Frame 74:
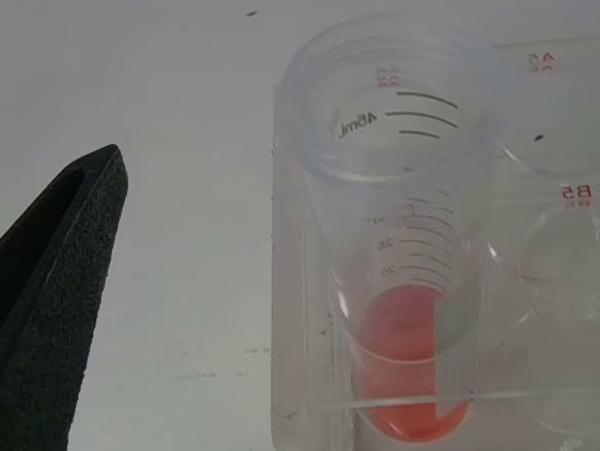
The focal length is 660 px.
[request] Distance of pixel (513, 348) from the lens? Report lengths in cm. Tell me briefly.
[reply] Approximately 19.3 cm.
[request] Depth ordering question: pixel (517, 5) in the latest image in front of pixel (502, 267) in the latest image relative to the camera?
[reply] no
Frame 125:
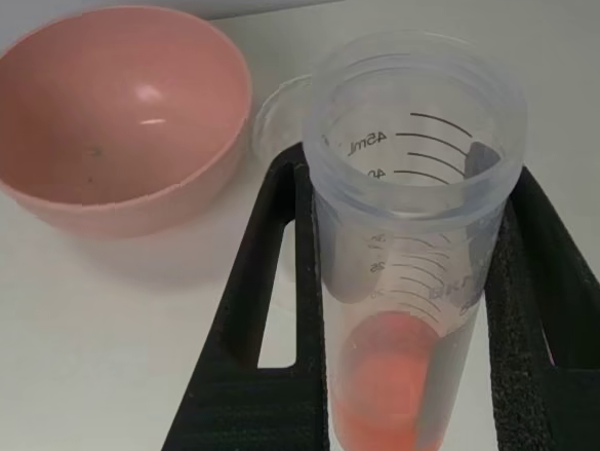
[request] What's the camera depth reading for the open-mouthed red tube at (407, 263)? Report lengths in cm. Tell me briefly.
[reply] Somewhere near 10.5 cm.
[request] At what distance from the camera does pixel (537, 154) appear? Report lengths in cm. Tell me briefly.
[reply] About 42.6 cm.
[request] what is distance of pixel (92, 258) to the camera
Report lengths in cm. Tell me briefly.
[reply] Estimated at 40.0 cm.
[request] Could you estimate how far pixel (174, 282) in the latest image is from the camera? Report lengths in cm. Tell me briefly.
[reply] Maybe 38.9 cm.
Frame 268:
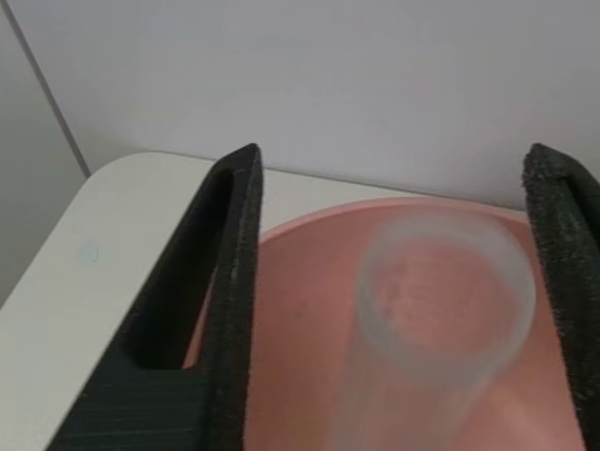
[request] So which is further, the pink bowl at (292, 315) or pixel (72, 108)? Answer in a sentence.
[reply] The more distant is pixel (72, 108).
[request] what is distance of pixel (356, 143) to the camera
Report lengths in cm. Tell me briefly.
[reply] Close to 27.8 cm.
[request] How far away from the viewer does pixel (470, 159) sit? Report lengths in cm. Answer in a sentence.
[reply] It's about 26.8 cm away.
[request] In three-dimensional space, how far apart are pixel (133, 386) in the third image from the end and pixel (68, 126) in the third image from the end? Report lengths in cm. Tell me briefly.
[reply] 10.7 cm or so.
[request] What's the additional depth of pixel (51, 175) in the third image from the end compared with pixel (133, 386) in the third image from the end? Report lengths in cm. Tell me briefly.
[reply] Just about 4.0 cm.
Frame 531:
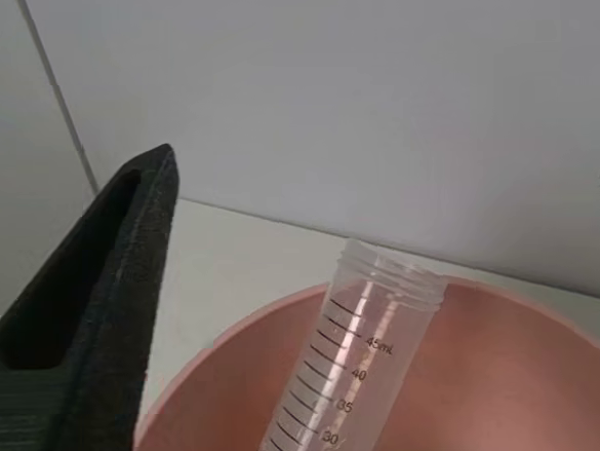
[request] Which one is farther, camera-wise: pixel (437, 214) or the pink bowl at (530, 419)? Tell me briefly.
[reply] pixel (437, 214)
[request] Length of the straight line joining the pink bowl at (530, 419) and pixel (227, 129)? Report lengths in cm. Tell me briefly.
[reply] Straight line: 16.2 cm.
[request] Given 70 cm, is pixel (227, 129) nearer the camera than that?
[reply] yes
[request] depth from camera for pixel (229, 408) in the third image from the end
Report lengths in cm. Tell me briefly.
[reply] 7.6 cm.
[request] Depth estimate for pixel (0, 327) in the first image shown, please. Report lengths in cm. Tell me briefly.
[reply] Depth: 8.2 cm.
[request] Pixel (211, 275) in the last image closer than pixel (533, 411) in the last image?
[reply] no
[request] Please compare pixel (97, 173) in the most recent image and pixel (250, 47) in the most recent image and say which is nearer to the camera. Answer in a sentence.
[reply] The closer one is pixel (250, 47) in the most recent image.
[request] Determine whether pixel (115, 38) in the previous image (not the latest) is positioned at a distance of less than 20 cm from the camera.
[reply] no
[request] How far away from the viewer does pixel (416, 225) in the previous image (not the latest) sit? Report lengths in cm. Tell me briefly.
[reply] Depth: 19.7 cm.
